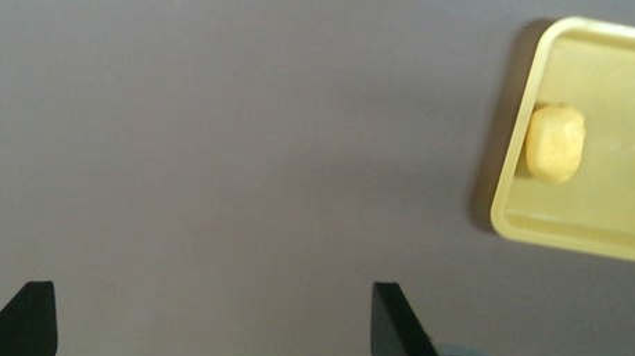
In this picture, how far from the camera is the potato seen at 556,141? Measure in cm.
Estimated at 57.1 centimetres.
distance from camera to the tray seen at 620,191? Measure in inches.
The tray seen at 620,191 sits about 24.5 inches away.
